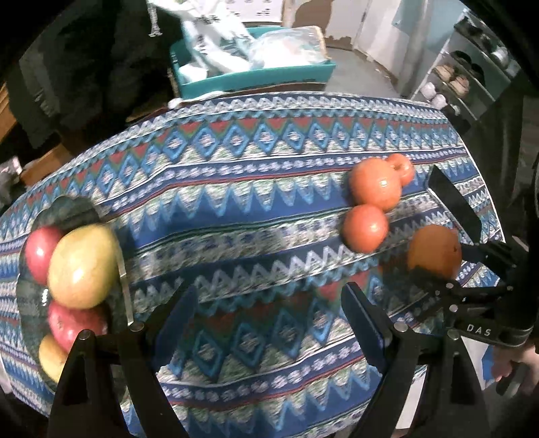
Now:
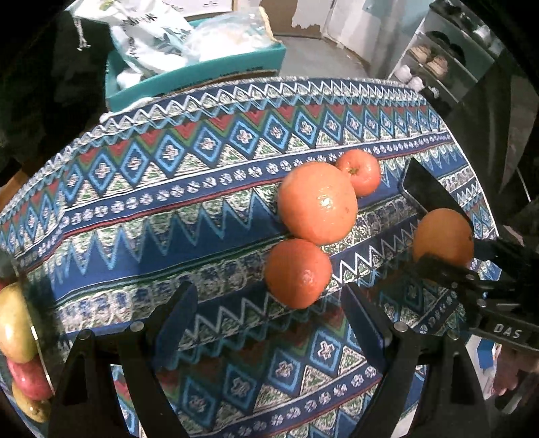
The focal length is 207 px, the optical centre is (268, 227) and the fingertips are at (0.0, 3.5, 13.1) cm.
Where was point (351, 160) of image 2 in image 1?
[395, 161]
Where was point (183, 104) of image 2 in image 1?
[272, 102]
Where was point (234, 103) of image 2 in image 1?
[311, 108]
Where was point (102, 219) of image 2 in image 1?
[210, 177]
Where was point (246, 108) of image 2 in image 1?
[319, 114]
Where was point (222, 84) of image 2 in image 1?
[299, 92]
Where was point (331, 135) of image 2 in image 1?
[377, 142]
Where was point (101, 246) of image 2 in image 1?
[210, 198]
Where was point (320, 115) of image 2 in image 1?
[370, 126]
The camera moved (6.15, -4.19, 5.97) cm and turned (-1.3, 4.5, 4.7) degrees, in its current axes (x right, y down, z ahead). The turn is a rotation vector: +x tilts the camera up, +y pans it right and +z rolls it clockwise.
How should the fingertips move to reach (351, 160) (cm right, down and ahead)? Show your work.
Match in image 1: (395, 161)
Lens distortion: too large to triangulate
Estimated depth ≈ 16.4 cm
Right of the camera ≈ 7.3 cm
Down from the camera ≈ -5.9 cm
Offset = (right, down, depth) − fingertips = (7.3, -5.9, 16.4) − (0.0, 3.5, 13.1) = (7.3, -9.4, 3.3) cm
Would closing now pinch that exact spot? no
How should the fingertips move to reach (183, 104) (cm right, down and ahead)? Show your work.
Match in image 1: (272, 102)
Lens distortion: too large to triangulate
Estimated depth ≈ 17.5 cm
Right of the camera ≈ -8.9 cm
Down from the camera ≈ -12.8 cm
Offset = (right, down, depth) − fingertips = (-8.9, -12.8, 17.5) − (0.0, 3.5, 13.1) = (-8.9, -16.3, 4.4) cm
Would closing now pinch that exact spot? no
